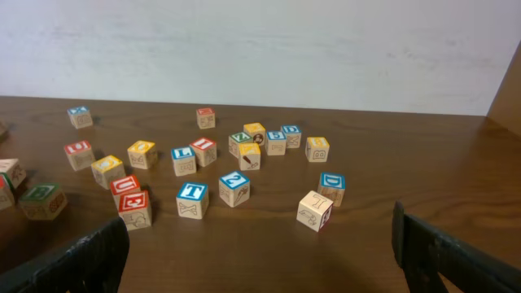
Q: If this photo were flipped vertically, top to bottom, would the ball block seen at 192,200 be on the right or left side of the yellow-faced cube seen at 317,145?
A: Left
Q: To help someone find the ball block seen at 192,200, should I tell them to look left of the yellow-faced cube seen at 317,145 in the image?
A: Yes
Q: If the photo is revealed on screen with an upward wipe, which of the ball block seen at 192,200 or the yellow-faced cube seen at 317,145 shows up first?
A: The ball block
